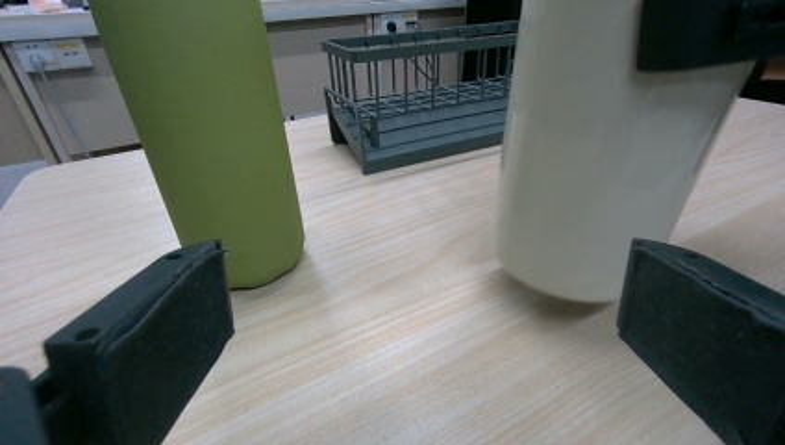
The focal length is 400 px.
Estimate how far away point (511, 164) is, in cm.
17.4
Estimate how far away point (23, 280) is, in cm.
24.8
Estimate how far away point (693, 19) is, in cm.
10.7
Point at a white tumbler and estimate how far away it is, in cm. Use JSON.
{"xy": [611, 130], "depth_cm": 13.6}
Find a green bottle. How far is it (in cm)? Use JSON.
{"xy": [186, 47], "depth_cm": 16.3}
